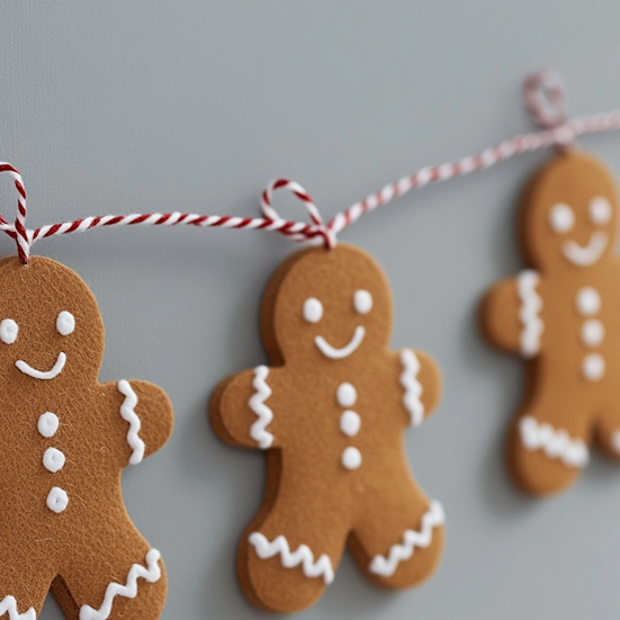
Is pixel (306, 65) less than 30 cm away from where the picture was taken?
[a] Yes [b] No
b
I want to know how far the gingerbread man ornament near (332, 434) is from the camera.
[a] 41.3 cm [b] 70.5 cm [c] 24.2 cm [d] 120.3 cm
a
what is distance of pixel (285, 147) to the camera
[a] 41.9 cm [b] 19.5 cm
a
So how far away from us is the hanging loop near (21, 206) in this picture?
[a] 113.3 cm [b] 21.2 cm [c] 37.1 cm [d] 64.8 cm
c
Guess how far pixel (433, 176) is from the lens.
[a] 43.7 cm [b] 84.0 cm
a
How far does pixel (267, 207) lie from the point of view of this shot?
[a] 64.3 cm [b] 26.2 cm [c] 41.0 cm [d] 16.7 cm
c
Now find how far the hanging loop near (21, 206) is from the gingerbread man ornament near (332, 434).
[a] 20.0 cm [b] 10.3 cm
b
